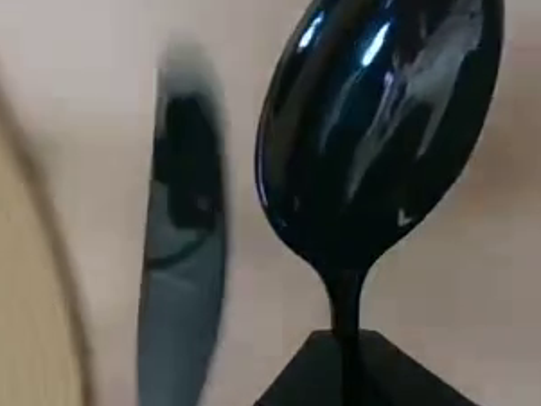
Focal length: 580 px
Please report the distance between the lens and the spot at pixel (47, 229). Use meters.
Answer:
That's 0.142 m.
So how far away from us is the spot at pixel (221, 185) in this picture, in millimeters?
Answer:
Maybe 133 mm.
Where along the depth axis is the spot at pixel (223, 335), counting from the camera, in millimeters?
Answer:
Roughly 144 mm from the viewpoint.
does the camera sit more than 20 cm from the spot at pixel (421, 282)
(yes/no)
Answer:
No.
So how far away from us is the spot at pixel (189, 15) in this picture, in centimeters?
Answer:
Around 12.4 cm.
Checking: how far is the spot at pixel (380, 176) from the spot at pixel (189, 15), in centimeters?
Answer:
About 5.7 cm apart.
